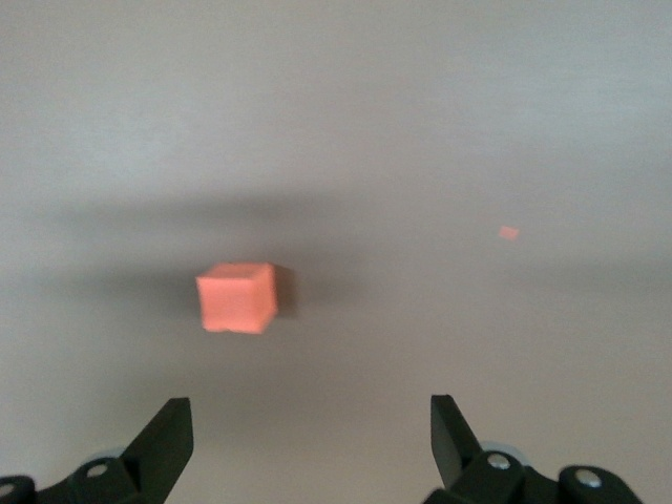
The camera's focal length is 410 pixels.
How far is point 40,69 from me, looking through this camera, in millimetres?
About 453 mm

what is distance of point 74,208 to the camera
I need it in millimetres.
About 488 mm

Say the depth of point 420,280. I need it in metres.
About 0.447 m

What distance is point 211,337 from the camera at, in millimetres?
About 502 mm

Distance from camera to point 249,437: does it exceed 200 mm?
Yes

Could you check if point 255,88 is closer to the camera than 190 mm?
No

